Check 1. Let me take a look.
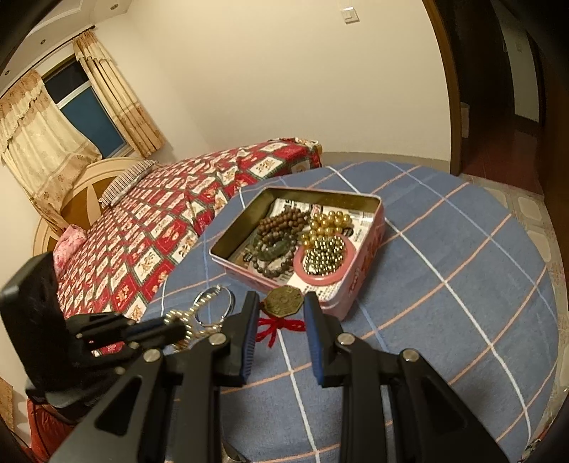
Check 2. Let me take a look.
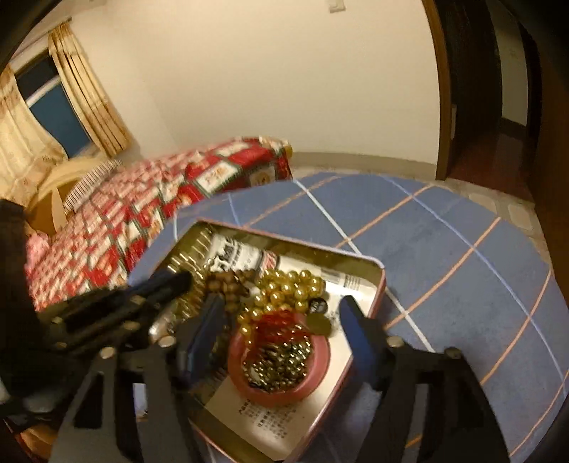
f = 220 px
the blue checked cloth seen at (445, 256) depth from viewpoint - 5.8 inches
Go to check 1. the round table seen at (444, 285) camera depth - 6.8 inches
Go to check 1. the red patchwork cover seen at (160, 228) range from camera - 20.8 inches
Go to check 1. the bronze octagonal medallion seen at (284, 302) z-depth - 4.8 inches
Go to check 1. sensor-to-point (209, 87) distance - 61.1 inches
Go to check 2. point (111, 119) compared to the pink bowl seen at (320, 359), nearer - The pink bowl seen at (320, 359)
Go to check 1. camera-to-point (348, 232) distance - 11.0 inches
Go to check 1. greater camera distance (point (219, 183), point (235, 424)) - Point (219, 183)
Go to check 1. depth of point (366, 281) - 8.8 inches
